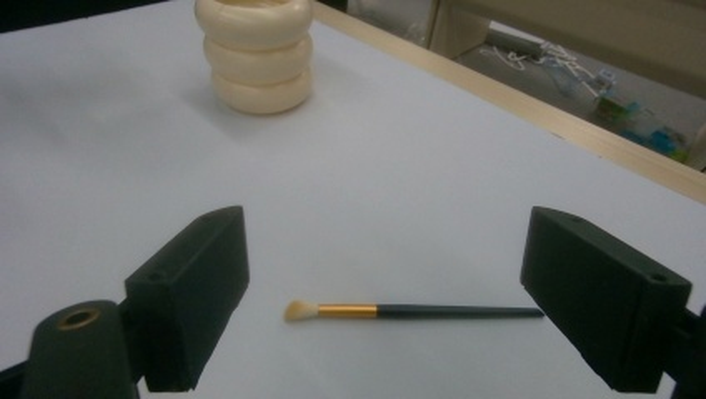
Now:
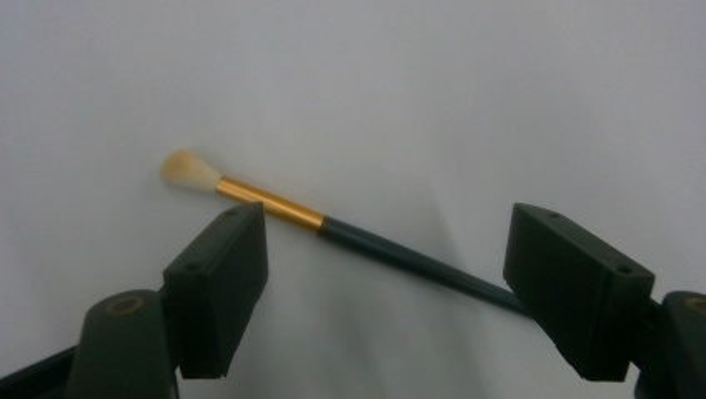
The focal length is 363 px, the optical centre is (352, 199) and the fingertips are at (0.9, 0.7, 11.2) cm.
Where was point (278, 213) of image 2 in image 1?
[352, 311]
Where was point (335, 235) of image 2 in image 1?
[386, 312]
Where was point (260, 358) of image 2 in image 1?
out of view
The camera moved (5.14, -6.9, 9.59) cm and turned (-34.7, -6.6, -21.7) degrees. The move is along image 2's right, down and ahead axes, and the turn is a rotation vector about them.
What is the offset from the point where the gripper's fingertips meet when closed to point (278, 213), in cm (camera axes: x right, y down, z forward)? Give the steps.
In image 1: (352, 311)
Lens distortion: small
Corrected for the turn = (352, 311) rotated by (34.7, 6.6, 21.7) degrees = (395, 90)
Disparity in y = 90 - 213 = -123 px
Pixels from centre = 90 - 199 = -109 px
Depth = (focal length * move down - pixels from centre * move ahead) / disparity = (363 * (-6.9) - (-109) * 9.59) / (-123) = (-2504.7 - (-1045.31)) / (-123) = -1459.39 / (-123) = 11.9 cm
Right of the camera = (x - centre x) * depth / focal length = (278 - 352) * 11.9 / 363 = -2.4 cm
Down from the camera = (y - centre y) * depth / focal length = (213 - 199) * 11.9 / 363 = 0.5 cm
From the fingertips = (right, down, depth) - fingertips = (-2.4, 0.5, 11.9) - (0.9, 0.7, 11.2) = (-3.3, -0.2, 0.7) cm
Is that point where the fingertips would close? maybe
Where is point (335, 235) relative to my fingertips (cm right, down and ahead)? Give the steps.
In image 1: (386, 312)
Lens distortion: small
Corrected for the turn = (386, 312) rotated by (34.7, 6.6, 21.7) degrees = (426, 104)
Disparity in y = 104 - 235 = -131 px
Pixels from centre = 104 - 199 = -95 px
Depth = (focal length * move down - pixels from centre * move ahead) / disparity = (363 * (-6.9) - (-95) * 9.59) / (-131) = (-2504.7 - (-911.05)) / (-131) = -1593.65 / (-131) = 12.2 cm
Right of the camera = (x - centre x) * depth / focal length = (335 - 352) * 12.2 / 363 = -0.6 cm
Down from the camera = (y - centre y) * depth / focal length = (235 - 199) * 12.2 / 363 = 1.2 cm
From the fingertips = (right, down, depth) - fingertips = (-0.6, 1.2, 12.2) - (0.9, 0.7, 11.2) = (-1.5, 0.5, 1.0) cm
Is that point where the fingertips would close? maybe
